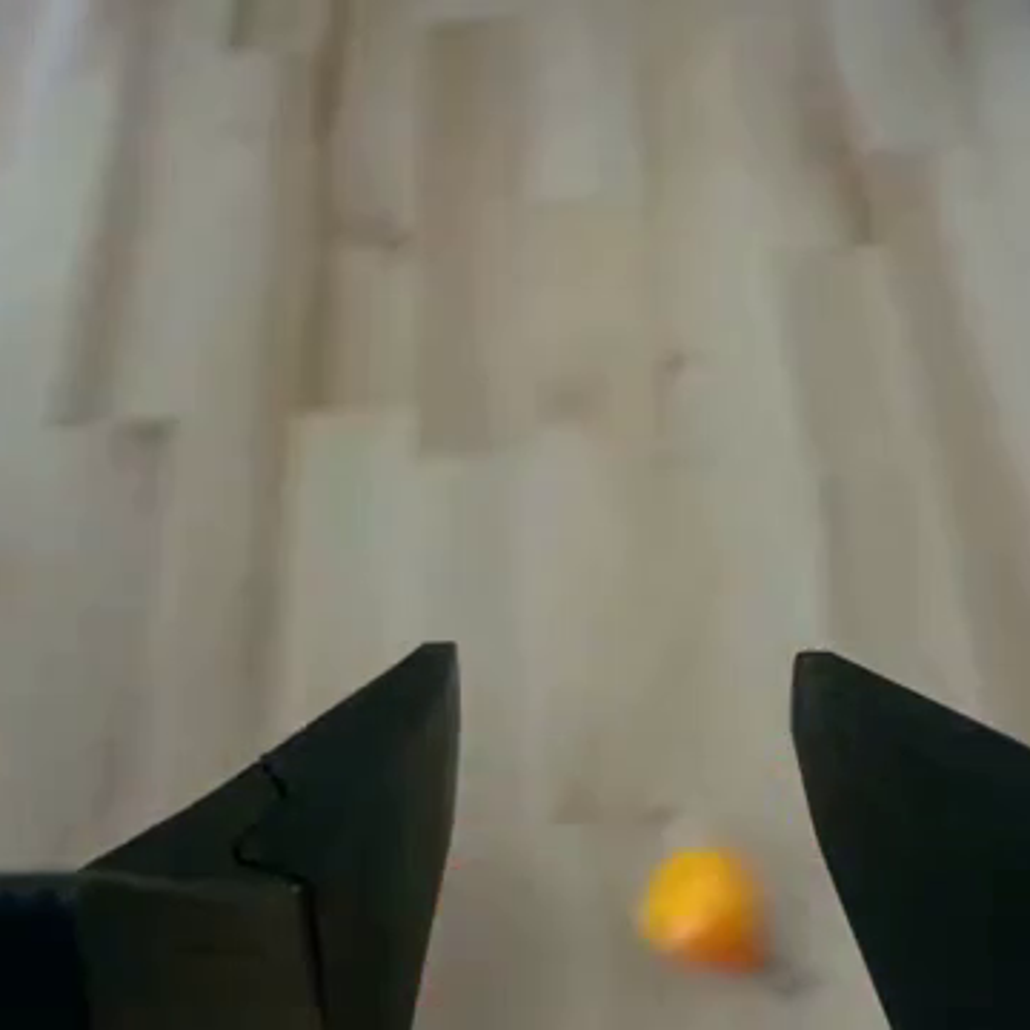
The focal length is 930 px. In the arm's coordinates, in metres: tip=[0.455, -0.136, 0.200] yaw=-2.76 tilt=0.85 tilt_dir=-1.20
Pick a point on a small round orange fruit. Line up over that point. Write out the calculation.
Small round orange fruit: at (702, 905)
Spot straight below the gripper: (578, 888)
Error right in the picture ~ 0.031 m
Error up in the picture ~ -0.007 m
Picture right, in the arm's axes = (cos(yaw), sin(yaw)) = (cos(-2.76), sin(-2.76)) = (-0.928, -0.372)
Picture up, in the arm's axes = (-sin(yaw), cos(yaw)) = (0.372, -0.928)
Move = error right * picture right + error up * picture up = 0.031 * (-0.928, -0.372) + (-0.007) * (0.372, -0.928) = (-0.031, -0.005) m
Target = tip + move = (0.455, -0.136) + (-0.031, -0.005) = (0.424, -0.141) m
Length of the move = sqrt((-0.031)**2 + (-0.005)**2) = 0.031 m
Lined up already (within 0.02 m)? 0.031 >= 0.02, so no
